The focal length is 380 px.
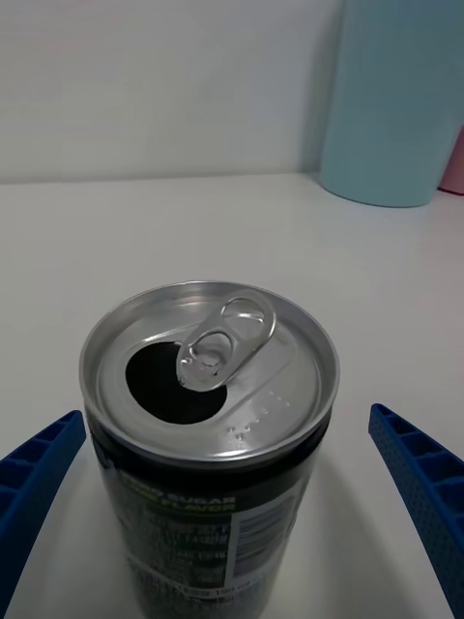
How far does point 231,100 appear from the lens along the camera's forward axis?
472mm

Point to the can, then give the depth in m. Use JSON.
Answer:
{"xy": [207, 427], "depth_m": 0.069}

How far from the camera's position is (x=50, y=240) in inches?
13.55

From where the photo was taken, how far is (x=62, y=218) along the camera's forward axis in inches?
15.21

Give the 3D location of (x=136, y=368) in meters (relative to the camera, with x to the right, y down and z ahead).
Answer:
(-0.020, 0.012, 0.080)

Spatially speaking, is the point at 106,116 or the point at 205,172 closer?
the point at 106,116

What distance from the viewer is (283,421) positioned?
0.231 ft

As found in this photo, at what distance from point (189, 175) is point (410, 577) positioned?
1.583 feet

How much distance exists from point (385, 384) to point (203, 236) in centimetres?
21.8

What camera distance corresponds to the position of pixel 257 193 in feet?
1.539

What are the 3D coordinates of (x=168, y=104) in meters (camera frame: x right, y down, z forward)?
(-0.075, -0.250, 0.457)

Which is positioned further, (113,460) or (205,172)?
(205,172)

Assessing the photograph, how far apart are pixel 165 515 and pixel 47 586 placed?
0.324 feet

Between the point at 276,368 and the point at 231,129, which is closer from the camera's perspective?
the point at 276,368

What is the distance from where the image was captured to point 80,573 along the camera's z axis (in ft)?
0.443

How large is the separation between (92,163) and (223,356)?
0.468 metres

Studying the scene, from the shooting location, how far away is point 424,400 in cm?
20.8

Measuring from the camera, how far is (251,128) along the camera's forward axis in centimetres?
49.7
